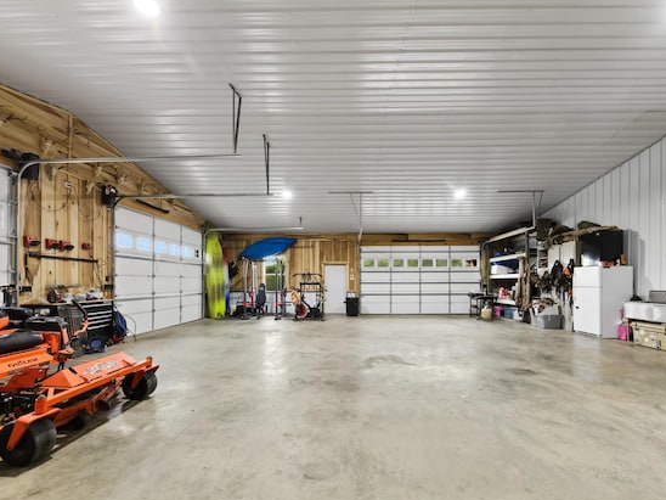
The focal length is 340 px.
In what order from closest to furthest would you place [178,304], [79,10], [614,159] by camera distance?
[79,10] → [614,159] → [178,304]

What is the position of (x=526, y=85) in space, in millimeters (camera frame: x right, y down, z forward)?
(2835, -2397, 4965)

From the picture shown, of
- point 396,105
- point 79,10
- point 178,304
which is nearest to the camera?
point 79,10

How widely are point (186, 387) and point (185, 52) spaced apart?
4067 mm

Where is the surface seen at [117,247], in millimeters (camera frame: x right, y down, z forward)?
(-4398, -47, 7097)

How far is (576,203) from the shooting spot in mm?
8984

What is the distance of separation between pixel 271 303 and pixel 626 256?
10.3 meters

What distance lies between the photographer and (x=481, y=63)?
4515 millimetres

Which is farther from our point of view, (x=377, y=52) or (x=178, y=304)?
(x=178, y=304)

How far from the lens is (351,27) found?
13.1 ft

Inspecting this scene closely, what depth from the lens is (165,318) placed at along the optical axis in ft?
29.2

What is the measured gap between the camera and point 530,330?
8.57 meters

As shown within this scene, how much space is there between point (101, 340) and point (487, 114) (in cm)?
773

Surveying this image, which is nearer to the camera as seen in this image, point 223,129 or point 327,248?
point 223,129

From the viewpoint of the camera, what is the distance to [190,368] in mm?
4756

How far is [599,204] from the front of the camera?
806 cm

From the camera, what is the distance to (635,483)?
1967 mm

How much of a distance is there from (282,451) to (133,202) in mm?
7093

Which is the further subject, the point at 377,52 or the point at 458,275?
the point at 458,275

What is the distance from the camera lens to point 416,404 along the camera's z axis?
3259mm

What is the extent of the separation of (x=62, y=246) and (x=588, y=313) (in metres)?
10.4

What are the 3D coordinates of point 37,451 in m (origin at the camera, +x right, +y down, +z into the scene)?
(-1.88, 1.28, 2.21)

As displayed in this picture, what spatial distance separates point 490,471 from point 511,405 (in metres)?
1.32
